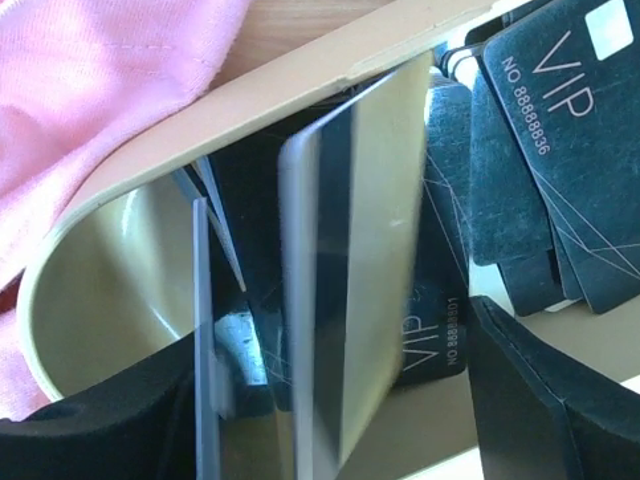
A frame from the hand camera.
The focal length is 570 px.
- 3D distance between pixel (x=293, y=269) and pixel (x=551, y=316): 3.8 inches
- pixel (x=293, y=269) z-depth: 3.6 inches
- pixel (x=551, y=316) camera range: 6.1 inches
- 3D distance between pixel (x=435, y=259) and pixel (x=529, y=123): 1.5 inches
- sensor-to-pixel (x=543, y=472) distance: 2.9 inches
- pixel (x=184, y=235) compared to pixel (x=244, y=9), nearer: pixel (x=244, y=9)
- estimated depth of pixel (x=435, y=259): 5.4 inches
